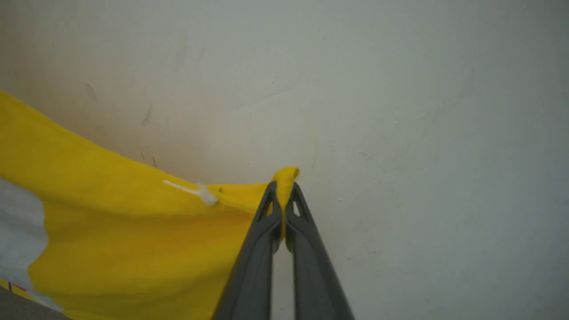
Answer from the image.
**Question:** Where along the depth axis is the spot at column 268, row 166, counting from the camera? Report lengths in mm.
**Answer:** about 227 mm

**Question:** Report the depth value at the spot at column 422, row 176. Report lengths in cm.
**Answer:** about 21.2 cm

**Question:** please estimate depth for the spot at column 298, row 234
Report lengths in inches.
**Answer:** about 2.8 in

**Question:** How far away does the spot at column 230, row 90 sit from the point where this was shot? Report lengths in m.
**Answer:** about 0.195 m

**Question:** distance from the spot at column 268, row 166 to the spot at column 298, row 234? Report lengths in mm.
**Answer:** about 159 mm

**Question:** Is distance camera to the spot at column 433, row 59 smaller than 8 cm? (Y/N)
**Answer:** N

